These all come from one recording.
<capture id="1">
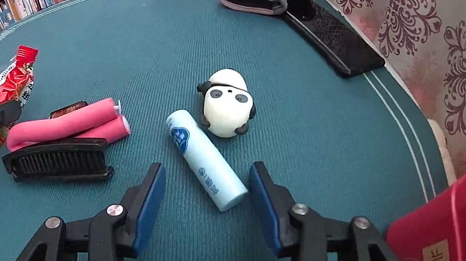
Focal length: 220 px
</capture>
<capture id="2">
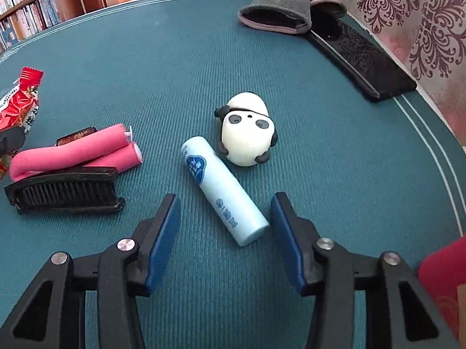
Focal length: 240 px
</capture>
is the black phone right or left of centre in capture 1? right
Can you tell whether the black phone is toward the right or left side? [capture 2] right
